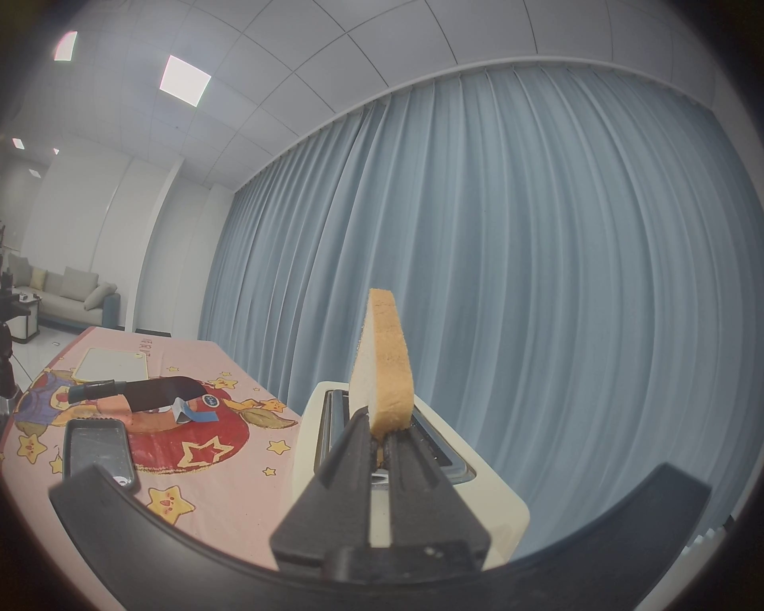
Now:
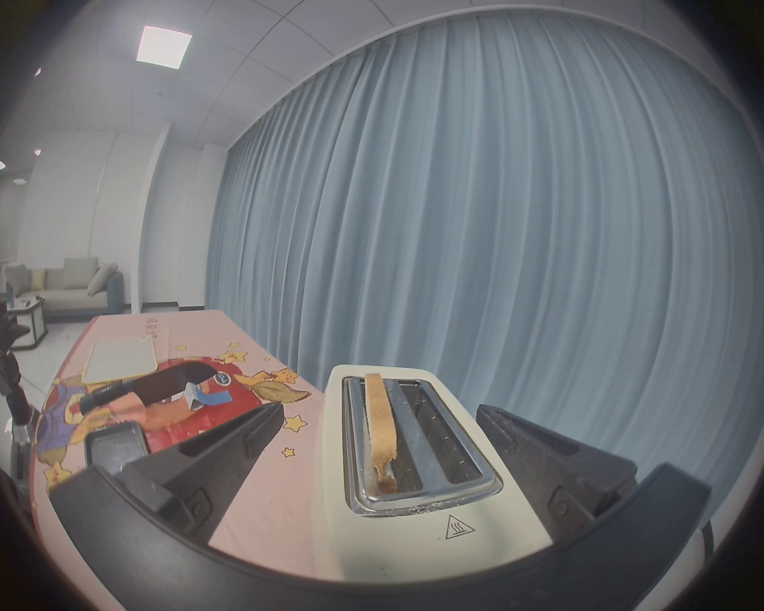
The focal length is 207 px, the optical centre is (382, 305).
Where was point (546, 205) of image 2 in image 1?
[525, 244]
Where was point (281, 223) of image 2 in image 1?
[280, 265]
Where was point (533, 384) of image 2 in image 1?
[526, 417]
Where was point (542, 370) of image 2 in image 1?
[534, 402]
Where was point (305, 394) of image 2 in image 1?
[291, 422]
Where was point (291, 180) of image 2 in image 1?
[292, 226]
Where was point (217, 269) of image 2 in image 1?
[213, 306]
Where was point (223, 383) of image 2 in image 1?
[211, 404]
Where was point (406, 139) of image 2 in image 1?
[397, 191]
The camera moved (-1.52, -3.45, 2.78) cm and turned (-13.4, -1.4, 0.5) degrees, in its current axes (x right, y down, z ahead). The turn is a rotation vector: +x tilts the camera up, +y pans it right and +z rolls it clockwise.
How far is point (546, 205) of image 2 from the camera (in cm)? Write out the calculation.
Same point in image 1: (525, 244)
Lens distortion: too large to triangulate
Estimated depth ≈ 52.6 cm
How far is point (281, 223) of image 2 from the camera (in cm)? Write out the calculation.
Same point in image 1: (280, 265)
Lens distortion: too large to triangulate
Estimated depth ≈ 131.6 cm
